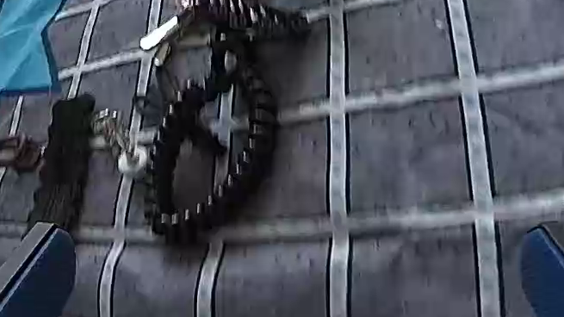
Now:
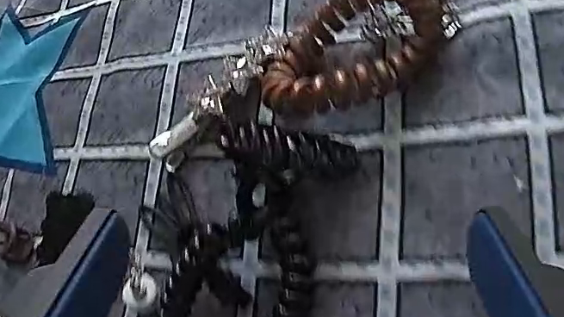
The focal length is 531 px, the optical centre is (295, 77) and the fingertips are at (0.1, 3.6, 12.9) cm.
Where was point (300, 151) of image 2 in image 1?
[262, 24]
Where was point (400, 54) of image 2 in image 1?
out of view
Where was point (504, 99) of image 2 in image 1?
out of view
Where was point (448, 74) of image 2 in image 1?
out of view
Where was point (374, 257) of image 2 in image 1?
[326, 96]
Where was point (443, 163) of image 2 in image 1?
[378, 19]
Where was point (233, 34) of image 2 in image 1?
out of view
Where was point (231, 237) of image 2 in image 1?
[206, 90]
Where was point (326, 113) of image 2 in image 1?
out of view
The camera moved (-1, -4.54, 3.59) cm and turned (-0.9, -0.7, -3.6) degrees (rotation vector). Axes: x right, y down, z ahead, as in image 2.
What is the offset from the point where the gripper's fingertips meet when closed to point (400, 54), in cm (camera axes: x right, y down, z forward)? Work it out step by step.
Same point in image 1: out of view, so can't triangulate
Depth ~ 15.6 cm
Right of the camera = (x - centre x) * depth / focal length = (400 - 295) * 15.6 / 531 = 3.1 cm
Down from the camera = (y - centre y) * depth / focal length = (54 - 77) * 15.6 / 531 = -0.7 cm
Offset = (right, down, depth) - fingertips = (3.1, -0.7, 15.6) - (0.1, 3.6, 12.9) = (3.0, -4.3, 2.7) cm
Is that point where the fingertips would close? no
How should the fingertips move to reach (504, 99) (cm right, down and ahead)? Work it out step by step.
Same point in image 1: out of view, so can't triangulate
Depth ~ 14.6 cm
Right of the camera ~ 6.1 cm
Down from the camera ~ 0.6 cm
Offset = (right, down, depth) - fingertips = (6.1, 0.6, 14.6) - (0.1, 3.6, 12.9) = (6.0, -3.0, 1.7) cm
Is that point where the fingertips would close? no
